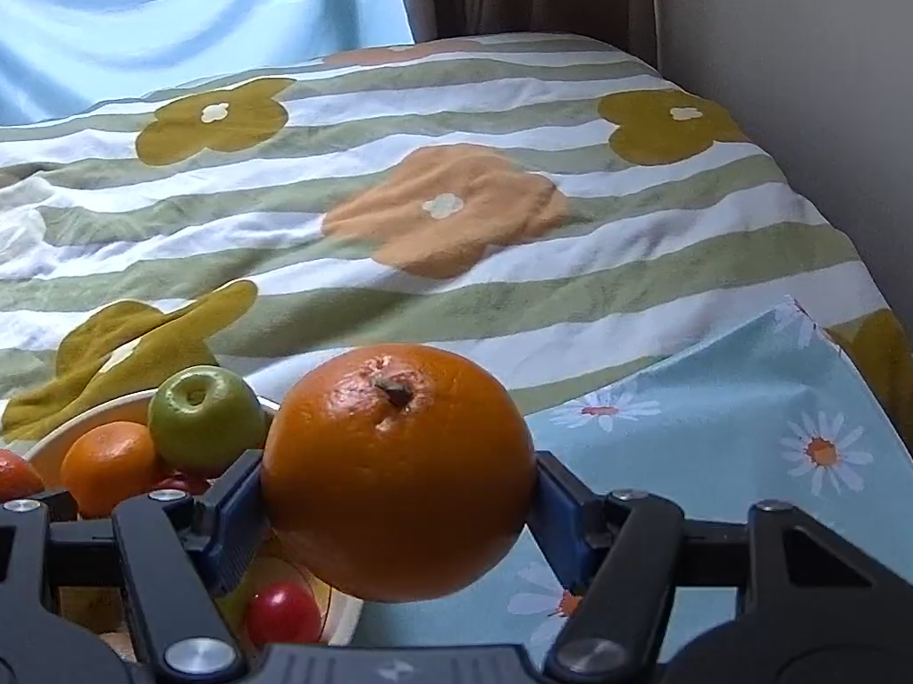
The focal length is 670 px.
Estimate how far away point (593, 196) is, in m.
0.783
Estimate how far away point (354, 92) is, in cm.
105.0
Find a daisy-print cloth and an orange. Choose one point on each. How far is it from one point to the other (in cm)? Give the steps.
Daisy-print cloth: at (764, 411), depth ≈ 31.7 cm
Orange: at (396, 479), depth ≈ 11.1 cm
Offset in the image plane ≈ 20.2 cm
Depth offset = 31.7 - 11.1 = 20.6 cm
Total distance = √(offset in the image plane² + depth offset²) = √(20.2² + 20.6²) = 28.9 cm
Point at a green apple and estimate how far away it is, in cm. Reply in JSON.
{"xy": [203, 419], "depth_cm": 27.6}
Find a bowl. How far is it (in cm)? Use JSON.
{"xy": [118, 411], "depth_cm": 32.6}
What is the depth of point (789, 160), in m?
0.944
